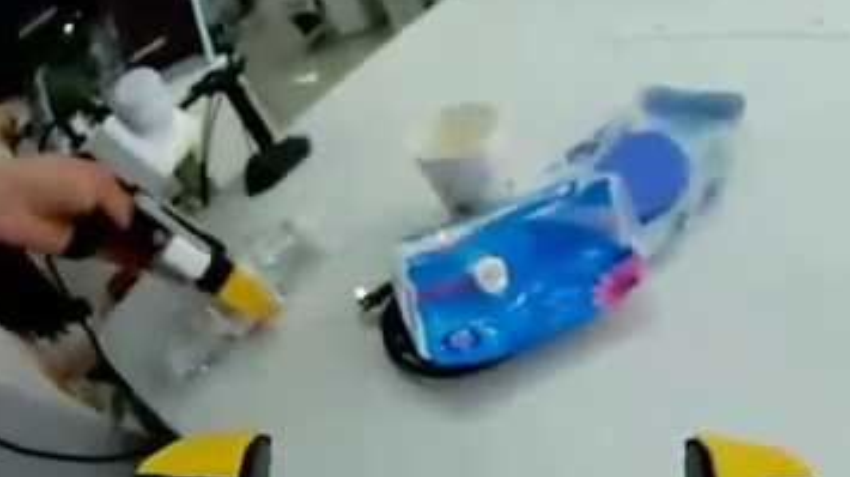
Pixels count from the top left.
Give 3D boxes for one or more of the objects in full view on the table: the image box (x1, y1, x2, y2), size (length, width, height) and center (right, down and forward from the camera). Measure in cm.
- blue plastic package: [393, 173, 644, 372]; [14.1, 6.6, 6.1]; [5.8, 2.4, 27.8] cm

